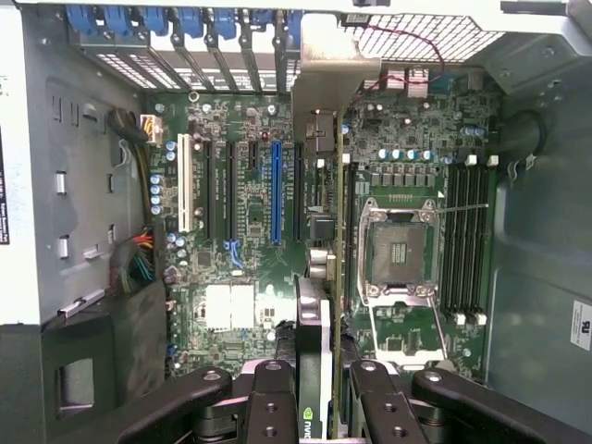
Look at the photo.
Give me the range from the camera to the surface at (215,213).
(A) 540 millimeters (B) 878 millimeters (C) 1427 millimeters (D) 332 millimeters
(D)
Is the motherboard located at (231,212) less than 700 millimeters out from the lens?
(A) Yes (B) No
(A)
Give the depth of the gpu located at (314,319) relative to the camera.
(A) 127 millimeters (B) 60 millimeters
(A)
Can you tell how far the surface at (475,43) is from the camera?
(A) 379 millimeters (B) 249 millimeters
(B)
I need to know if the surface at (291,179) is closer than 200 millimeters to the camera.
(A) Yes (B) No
(B)
